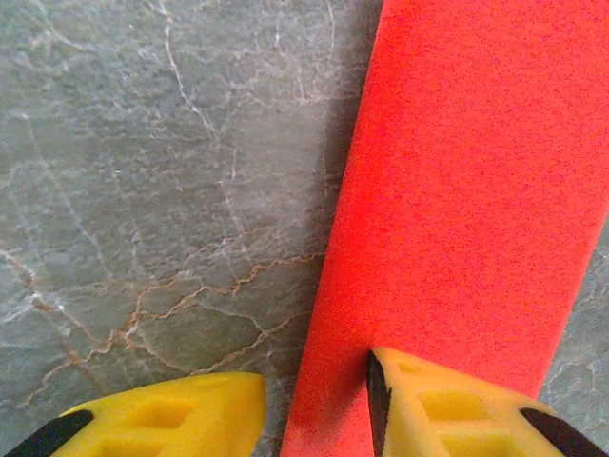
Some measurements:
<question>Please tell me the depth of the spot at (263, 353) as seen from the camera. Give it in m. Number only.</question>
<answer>0.087</answer>
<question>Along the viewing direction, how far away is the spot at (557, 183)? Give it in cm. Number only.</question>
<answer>10.0</answer>
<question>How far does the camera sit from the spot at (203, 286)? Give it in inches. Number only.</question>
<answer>3.1</answer>
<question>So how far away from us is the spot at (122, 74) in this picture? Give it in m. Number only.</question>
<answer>0.062</answer>
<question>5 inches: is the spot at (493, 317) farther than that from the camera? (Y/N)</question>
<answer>N</answer>
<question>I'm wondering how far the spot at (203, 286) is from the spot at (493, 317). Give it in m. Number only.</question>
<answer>0.081</answer>
